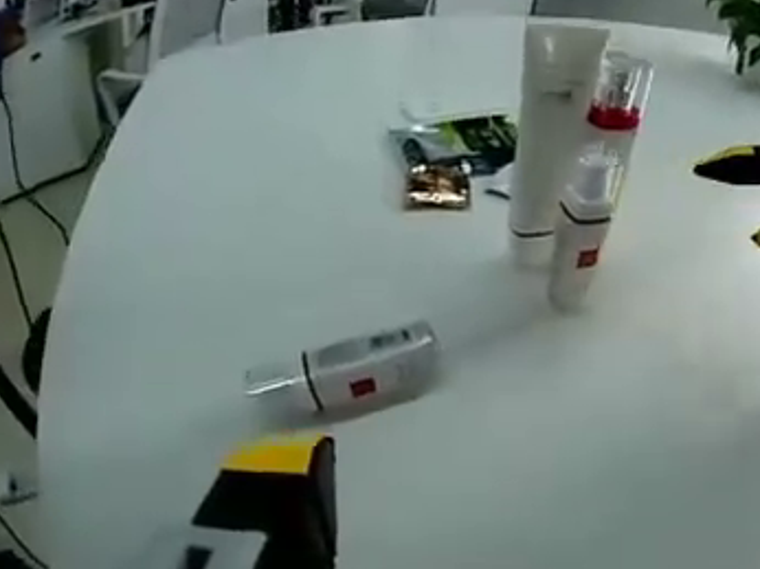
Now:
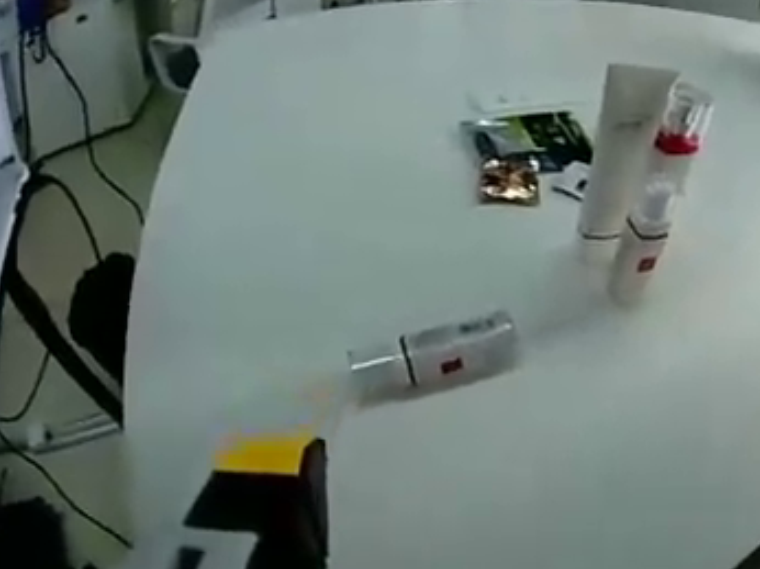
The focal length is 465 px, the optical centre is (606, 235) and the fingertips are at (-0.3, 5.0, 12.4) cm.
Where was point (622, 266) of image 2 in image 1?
[561, 265]
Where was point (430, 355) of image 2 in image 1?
[337, 375]
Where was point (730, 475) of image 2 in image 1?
[704, 499]
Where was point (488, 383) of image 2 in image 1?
[409, 406]
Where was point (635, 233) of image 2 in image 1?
[571, 219]
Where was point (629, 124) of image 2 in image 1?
[557, 94]
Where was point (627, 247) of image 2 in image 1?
[564, 241]
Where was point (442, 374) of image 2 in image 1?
[352, 397]
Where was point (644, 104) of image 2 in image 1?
[573, 70]
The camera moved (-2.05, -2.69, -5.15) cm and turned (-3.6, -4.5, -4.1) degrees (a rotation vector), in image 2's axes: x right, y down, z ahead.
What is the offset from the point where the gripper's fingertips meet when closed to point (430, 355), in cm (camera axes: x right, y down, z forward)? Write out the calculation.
Match in image 1: (337, 375)
Lens distortion: too large to triangulate
Depth: about 28.8 cm
Right of the camera: about -11.7 cm
Down from the camera: about 8.0 cm
From the fingertips = (right, down, depth) - fingertips = (-11.7, 8.0, 28.8) - (-0.3, 5.0, 12.4) = (-11.4, 3.0, 16.4) cm
Is that point where the fingertips would close? no
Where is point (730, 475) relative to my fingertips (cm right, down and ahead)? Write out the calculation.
Match in image 1: (704, 499)
Lens distortion: too large to triangulate
Depth: about 29.3 cm
Right of the camera: about 8.9 cm
Down from the camera: about 17.2 cm
From the fingertips = (right, down, depth) - fingertips = (8.9, 17.2, 29.3) - (-0.3, 5.0, 12.4) = (9.2, 12.2, 16.9) cm
Is that point where the fingertips would close? no
